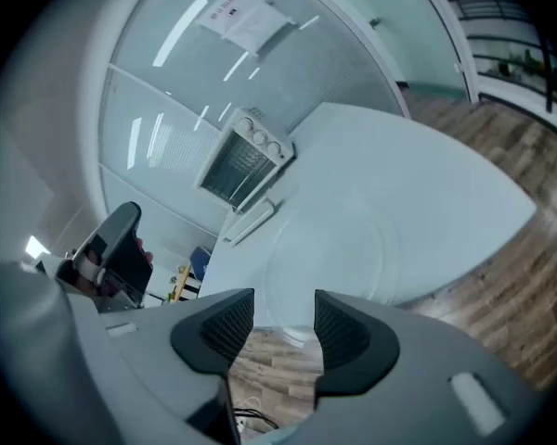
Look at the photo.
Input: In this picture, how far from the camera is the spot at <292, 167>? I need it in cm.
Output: Estimated at 49.6 cm.
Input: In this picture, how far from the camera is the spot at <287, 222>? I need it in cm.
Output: Estimated at 33.5 cm.
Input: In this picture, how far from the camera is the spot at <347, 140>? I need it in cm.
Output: Estimated at 30.6 cm.
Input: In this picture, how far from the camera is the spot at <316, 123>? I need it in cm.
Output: Estimated at 56.3 cm.
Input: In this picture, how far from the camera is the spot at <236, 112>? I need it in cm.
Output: Estimated at 37.7 cm.
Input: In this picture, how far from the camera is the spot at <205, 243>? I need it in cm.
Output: Estimated at 180.6 cm.
